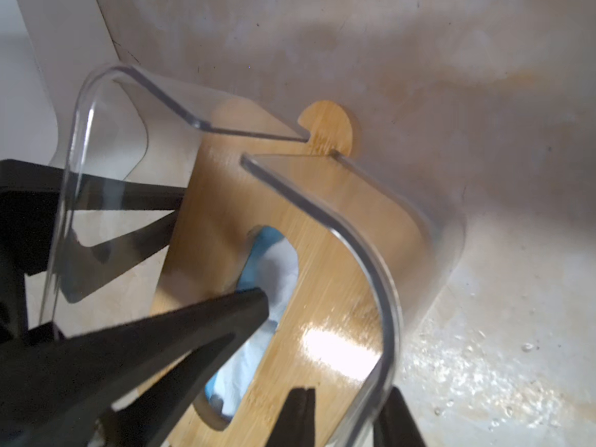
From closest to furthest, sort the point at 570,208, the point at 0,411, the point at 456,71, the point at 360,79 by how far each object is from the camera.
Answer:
the point at 0,411 → the point at 570,208 → the point at 456,71 → the point at 360,79

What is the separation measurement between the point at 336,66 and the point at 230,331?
136 millimetres

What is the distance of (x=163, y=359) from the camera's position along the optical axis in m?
0.117

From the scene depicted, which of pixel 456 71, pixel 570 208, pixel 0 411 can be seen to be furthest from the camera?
pixel 456 71

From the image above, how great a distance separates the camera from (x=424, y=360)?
17.4 cm

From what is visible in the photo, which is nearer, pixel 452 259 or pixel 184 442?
pixel 452 259

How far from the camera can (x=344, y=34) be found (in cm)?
18.0

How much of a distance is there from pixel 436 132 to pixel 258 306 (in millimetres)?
110

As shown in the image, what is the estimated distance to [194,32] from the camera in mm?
246

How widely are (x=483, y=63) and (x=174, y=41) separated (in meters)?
0.212

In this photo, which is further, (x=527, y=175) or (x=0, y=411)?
(x=527, y=175)

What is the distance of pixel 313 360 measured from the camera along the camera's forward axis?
0.428 ft

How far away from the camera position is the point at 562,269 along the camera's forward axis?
13.3 cm

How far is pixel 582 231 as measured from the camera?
0.127 metres

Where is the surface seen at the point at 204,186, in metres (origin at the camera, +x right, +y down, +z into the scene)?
(-0.039, -0.015, 0.155)

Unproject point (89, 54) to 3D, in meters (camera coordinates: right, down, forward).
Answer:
(-0.158, -0.122, 0.286)

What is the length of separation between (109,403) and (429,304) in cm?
13.1

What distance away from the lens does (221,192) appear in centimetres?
15.1

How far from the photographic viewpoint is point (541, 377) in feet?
0.466

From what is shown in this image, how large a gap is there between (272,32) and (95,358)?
179mm

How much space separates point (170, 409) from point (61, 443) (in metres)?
0.037

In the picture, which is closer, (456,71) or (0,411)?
(0,411)

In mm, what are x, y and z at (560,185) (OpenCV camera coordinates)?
(109, -15, 130)
